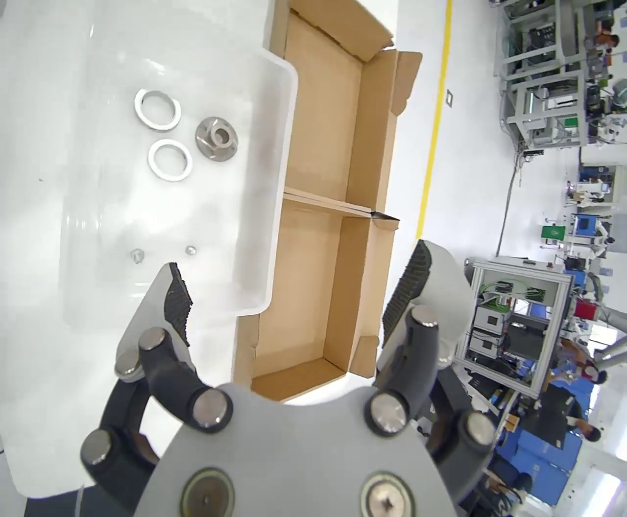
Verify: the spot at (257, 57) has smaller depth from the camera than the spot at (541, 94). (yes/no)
yes
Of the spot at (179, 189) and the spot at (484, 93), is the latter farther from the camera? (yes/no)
yes
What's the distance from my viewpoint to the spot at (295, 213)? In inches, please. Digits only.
16.2
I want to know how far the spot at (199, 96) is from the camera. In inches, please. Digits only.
11.8
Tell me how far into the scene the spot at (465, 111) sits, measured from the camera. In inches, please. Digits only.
84.3
